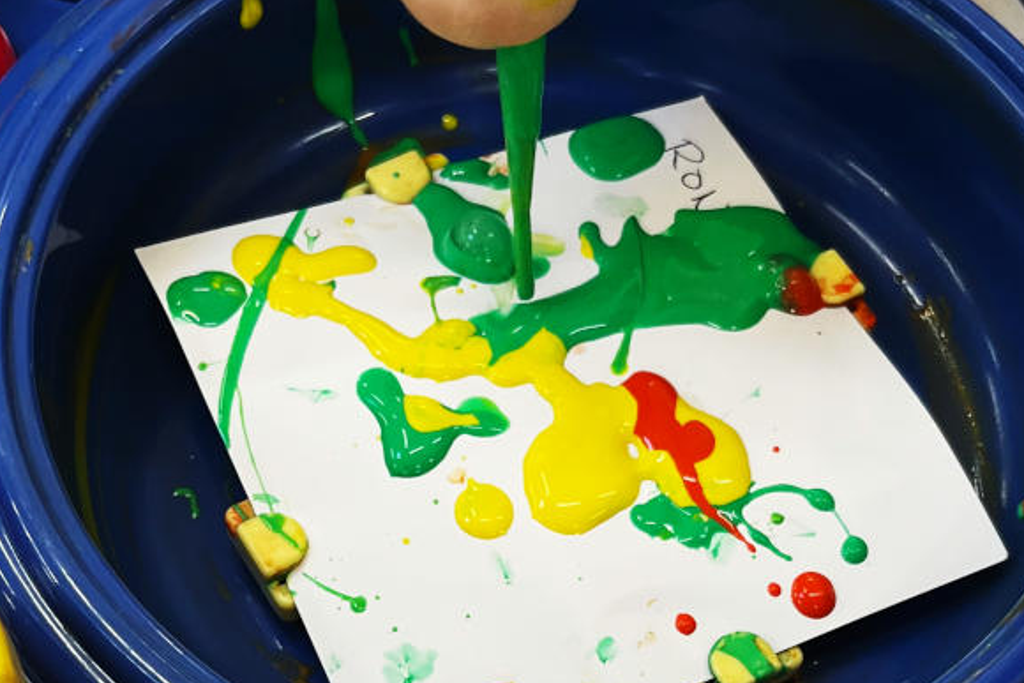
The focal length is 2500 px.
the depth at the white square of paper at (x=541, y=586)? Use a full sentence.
In this image, the depth of the white square of paper at (x=541, y=586) is roughly 47.6 cm.

